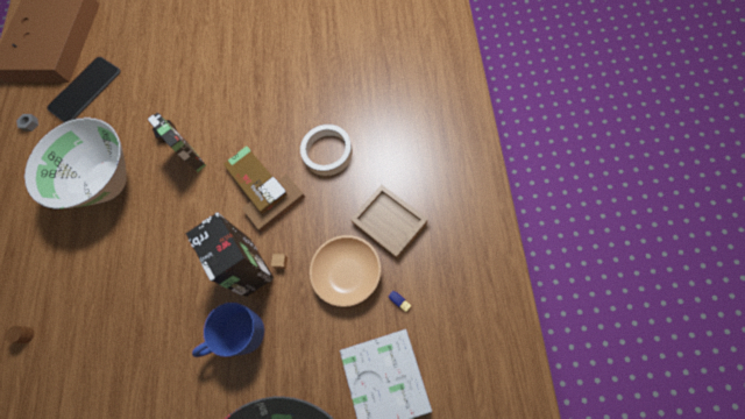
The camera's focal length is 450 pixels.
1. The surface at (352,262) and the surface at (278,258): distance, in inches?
4.9
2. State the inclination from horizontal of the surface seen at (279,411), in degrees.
48
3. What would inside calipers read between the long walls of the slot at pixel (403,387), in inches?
0.7
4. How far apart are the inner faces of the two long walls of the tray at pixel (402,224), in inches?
2.7
